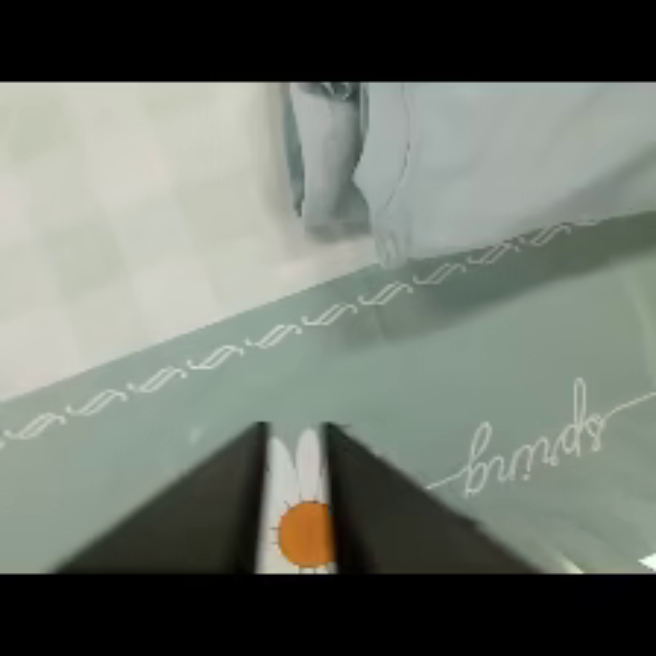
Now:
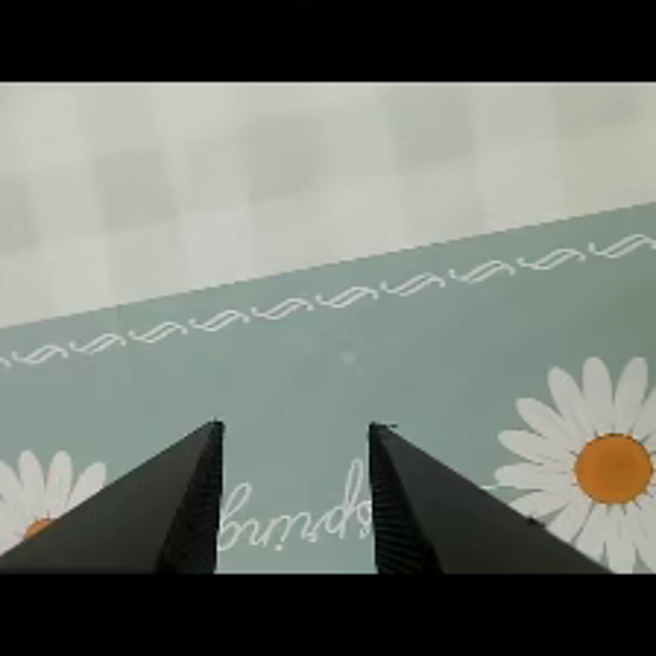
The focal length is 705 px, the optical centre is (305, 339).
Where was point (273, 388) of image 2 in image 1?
out of view
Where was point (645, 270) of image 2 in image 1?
[293, 354]
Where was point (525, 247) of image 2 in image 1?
[186, 353]
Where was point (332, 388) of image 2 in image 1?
[31, 522]
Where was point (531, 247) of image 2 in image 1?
[191, 352]
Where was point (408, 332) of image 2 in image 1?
[95, 451]
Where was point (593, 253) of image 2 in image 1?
[246, 347]
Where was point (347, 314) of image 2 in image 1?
[32, 447]
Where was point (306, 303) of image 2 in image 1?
out of view
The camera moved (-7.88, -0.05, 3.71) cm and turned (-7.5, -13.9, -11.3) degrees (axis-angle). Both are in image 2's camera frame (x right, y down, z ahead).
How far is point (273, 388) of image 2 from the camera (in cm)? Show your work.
In image 1: out of view, so can't triangulate
Estimated depth ≈ 38.8 cm
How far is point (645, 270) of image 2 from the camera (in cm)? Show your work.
In image 1: (293, 354)
Lens distortion: small
Corrected for the turn = (293, 354) rotated by (7.5, 13.9, 11.3) degrees = (473, 275)
Disparity in x = 473 - 645 = -172 px
Pixels from centre = 473 - 305 = 168 px
Depth = (focal length × move right - pixels from centre × move ahead) / disparity = (705 × (-7.88) - 168 × 3.71) / (-172) = (-5555.4 - 623.28) / (-172) = -6178.68 / (-172) = 35.9 cm
